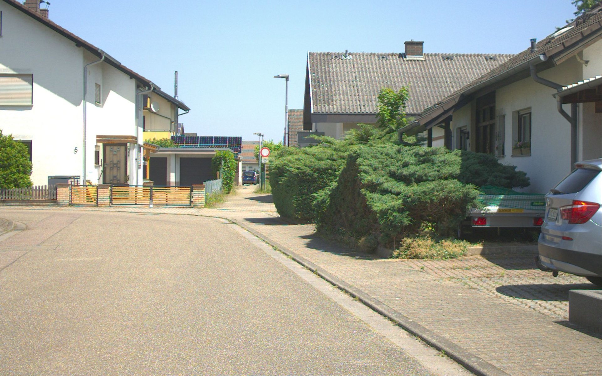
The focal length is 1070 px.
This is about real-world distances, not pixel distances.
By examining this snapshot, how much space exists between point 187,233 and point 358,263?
8026mm

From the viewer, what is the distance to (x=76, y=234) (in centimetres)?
2475

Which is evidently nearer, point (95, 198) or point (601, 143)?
point (601, 143)

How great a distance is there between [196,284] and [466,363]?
619 cm

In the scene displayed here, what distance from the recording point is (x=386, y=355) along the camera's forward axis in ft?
30.4

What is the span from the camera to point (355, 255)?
19.4m

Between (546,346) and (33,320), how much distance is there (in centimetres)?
509

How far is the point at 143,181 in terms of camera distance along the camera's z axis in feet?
166

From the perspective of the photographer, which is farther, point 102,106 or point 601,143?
point 102,106

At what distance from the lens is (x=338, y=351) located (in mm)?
9278

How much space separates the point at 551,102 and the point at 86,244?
9.77 metres

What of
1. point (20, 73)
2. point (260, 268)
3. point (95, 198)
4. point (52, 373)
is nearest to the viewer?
point (52, 373)

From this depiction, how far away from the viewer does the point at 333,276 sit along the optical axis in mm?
15660

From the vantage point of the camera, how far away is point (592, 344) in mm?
9470

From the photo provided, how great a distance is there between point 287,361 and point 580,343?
265 cm

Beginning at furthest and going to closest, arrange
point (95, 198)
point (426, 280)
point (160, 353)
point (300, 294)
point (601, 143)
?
1. point (95, 198)
2. point (601, 143)
3. point (426, 280)
4. point (300, 294)
5. point (160, 353)

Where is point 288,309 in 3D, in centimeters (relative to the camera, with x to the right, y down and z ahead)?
(-11, 141, 1214)

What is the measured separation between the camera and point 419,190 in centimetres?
1973

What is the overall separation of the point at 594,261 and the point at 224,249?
9746 mm

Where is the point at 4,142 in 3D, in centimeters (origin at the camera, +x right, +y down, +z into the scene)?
(-1186, -167, 4335)

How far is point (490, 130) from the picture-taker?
29508 millimetres

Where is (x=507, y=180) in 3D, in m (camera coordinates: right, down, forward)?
(4.06, -0.07, 20.89)

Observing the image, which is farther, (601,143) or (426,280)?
(601,143)
